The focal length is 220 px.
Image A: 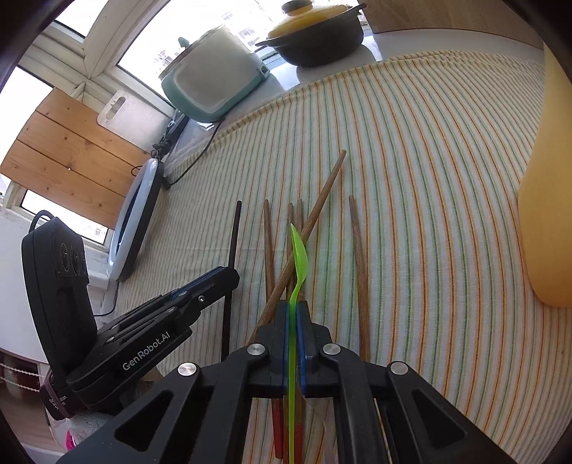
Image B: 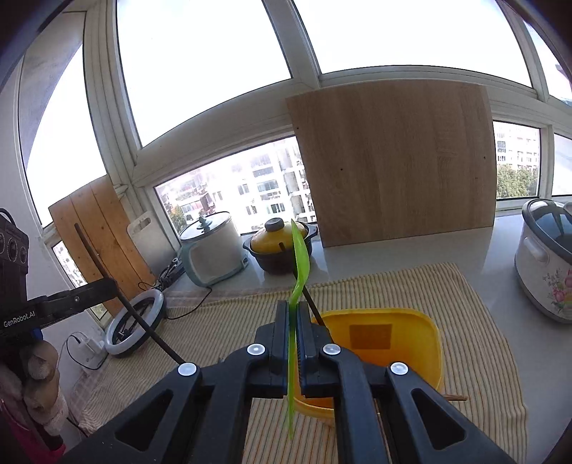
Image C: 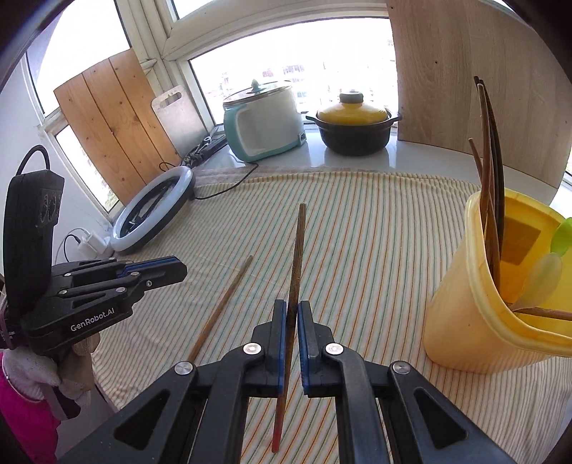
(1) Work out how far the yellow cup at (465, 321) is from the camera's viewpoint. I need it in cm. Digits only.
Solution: 9.7
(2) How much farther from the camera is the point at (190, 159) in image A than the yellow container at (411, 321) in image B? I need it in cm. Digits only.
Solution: 11.6
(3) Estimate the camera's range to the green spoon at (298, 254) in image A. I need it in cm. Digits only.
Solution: 14.0
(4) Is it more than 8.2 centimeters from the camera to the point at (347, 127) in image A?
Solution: yes
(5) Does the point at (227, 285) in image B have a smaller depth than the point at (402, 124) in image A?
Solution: no
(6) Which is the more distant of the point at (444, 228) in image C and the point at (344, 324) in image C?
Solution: point at (444, 228) in image C
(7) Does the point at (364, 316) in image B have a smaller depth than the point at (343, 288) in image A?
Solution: no
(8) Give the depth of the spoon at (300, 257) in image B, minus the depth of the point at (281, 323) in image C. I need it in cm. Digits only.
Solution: 4.0
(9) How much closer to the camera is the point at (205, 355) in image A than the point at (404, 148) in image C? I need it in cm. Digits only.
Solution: 21.9
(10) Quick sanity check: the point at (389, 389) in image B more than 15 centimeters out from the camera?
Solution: no
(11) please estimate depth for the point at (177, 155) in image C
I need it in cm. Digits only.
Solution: 58.8
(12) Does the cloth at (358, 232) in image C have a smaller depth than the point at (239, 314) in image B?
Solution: yes
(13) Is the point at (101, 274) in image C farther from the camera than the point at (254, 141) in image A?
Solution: no
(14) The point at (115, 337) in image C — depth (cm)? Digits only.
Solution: 25.4
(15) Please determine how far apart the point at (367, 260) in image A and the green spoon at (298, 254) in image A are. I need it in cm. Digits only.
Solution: 4.5
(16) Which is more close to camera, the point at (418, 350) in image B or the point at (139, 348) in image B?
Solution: point at (418, 350) in image B
